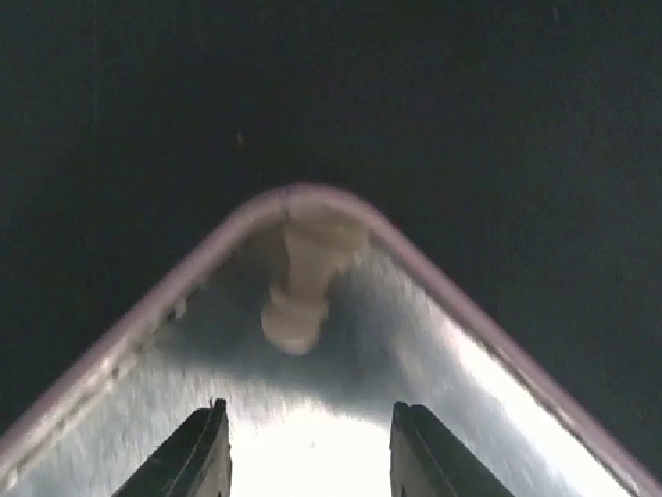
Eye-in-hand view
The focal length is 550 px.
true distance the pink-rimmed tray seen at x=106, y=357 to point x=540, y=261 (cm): 10
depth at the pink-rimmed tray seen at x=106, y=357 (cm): 12
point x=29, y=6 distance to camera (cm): 11
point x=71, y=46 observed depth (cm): 11
